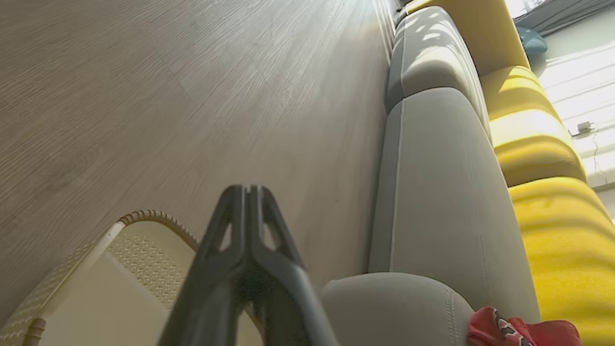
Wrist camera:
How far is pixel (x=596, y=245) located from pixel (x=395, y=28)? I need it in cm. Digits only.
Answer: 181.6
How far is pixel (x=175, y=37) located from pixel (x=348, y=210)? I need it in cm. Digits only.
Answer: 72.3
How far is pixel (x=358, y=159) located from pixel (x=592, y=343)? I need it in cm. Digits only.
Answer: 85.7
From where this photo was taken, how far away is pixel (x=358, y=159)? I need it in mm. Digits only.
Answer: 1481
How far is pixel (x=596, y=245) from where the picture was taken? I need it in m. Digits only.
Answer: 1.558
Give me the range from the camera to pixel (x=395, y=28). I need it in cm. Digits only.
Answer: 281.6
